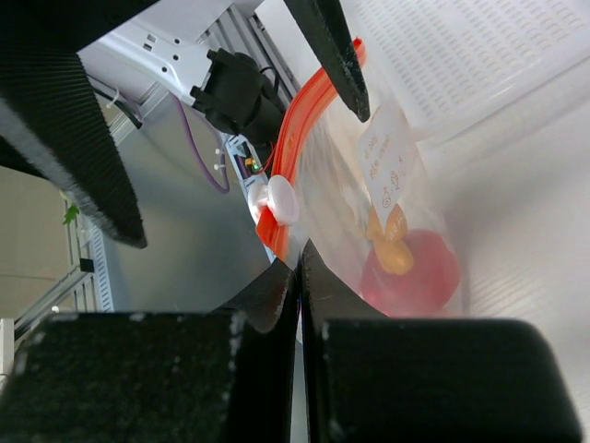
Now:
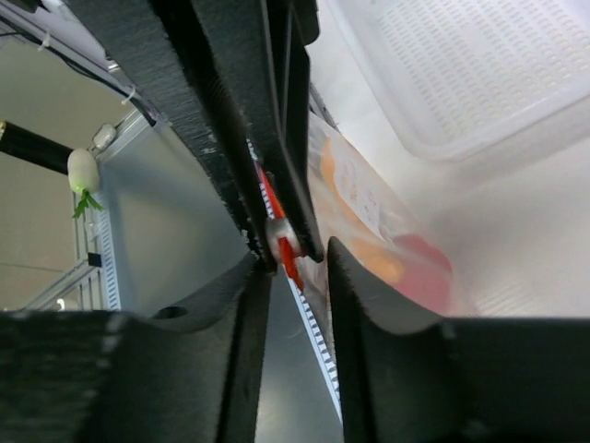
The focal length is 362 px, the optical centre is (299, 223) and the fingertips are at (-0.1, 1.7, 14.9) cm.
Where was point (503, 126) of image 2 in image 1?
[480, 102]
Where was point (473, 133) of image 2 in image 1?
[454, 112]
